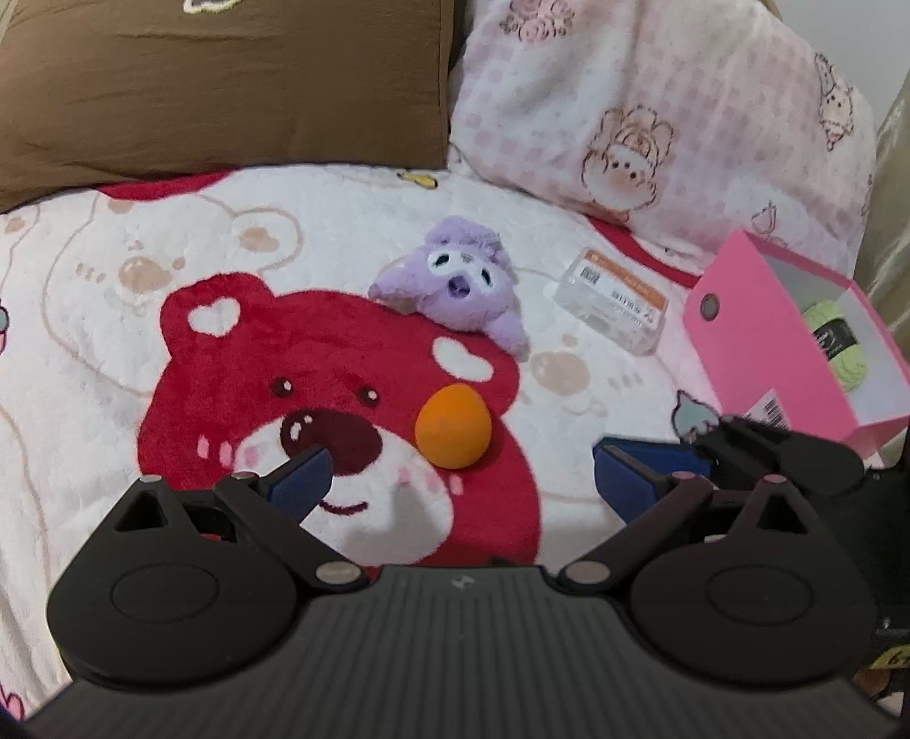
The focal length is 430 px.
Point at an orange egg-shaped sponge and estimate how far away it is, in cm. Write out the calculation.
Pixel: (453, 430)
Edge pixels: (425, 457), (483, 400)
Apparent size = √((483 - 425)² + (457 - 400)²) = 81 px
Real size ≈ 4.4 cm
Distance = focal length · real size / apparent size = 430 · 4.4 / 81 = 23.4 cm
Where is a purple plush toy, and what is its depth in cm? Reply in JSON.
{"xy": [456, 281], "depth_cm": 27.6}
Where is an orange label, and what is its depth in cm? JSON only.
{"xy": [595, 257], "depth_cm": 34.0}
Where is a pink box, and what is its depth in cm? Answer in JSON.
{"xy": [766, 365], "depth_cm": 26.8}
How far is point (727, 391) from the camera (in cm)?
31.0
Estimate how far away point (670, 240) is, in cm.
44.3
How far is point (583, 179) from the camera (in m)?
0.398
